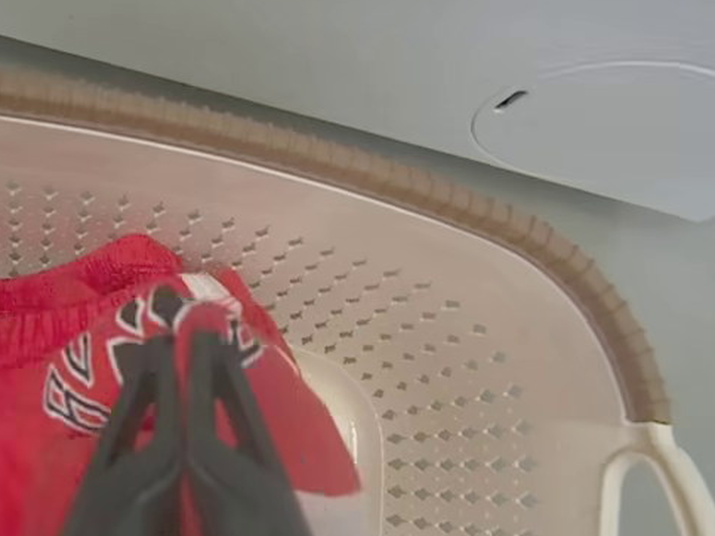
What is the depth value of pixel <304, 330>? From where the picture was taken, pixel <304, 330> is about 32.1 cm away.
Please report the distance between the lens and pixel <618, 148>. Relative to the camera, pixel <618, 148> sits at a depth of 36.5 cm.
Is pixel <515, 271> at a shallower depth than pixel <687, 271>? yes
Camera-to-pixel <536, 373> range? Pixel <536, 373> appears at a camera distance of 27.2 cm.
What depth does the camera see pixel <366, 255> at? Relative to the camera, pixel <366, 255> sits at a depth of 26.0 cm.
